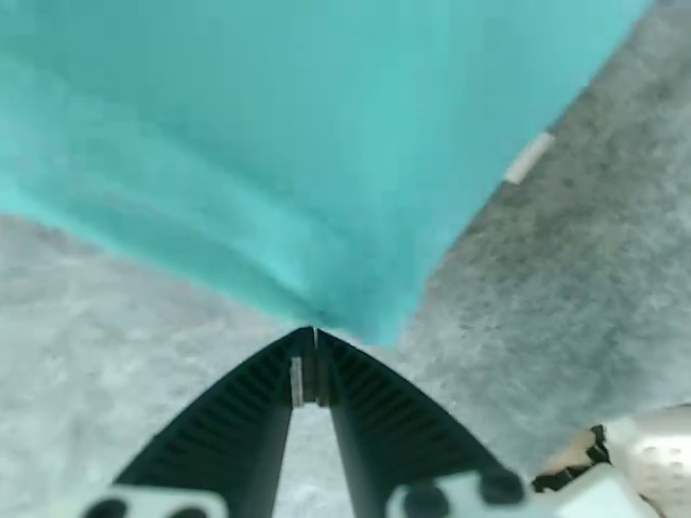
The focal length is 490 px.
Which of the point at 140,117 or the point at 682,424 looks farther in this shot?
the point at 682,424

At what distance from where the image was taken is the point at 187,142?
106mm

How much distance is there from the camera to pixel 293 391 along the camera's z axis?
4.59 inches

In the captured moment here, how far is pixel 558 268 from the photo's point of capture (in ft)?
0.453

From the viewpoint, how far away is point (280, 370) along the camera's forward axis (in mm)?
114

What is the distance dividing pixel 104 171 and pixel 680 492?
8.63 inches

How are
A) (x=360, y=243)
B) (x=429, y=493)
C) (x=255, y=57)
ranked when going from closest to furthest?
(x=429, y=493) → (x=255, y=57) → (x=360, y=243)

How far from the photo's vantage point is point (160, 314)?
0.133 m

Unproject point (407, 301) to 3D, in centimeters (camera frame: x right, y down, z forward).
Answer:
(1.8, 1.1, 13.5)

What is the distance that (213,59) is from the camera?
10.2cm

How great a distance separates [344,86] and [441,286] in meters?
0.061

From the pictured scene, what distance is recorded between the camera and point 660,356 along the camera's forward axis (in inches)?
6.05

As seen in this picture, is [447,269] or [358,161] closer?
[358,161]

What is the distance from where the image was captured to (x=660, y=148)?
4.84 inches

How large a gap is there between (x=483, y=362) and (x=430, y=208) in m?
0.058

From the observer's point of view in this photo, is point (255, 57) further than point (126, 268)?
No

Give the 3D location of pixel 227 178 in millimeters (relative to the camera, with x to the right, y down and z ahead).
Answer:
(-26, -19, 111)

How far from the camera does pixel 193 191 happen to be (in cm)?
11.1

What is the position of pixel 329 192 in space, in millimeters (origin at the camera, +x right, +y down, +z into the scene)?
(-3, -16, 115)

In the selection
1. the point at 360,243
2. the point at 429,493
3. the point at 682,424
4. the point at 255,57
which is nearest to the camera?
the point at 429,493

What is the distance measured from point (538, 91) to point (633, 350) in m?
0.091

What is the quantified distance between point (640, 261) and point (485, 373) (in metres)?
0.056

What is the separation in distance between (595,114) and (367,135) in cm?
5.6
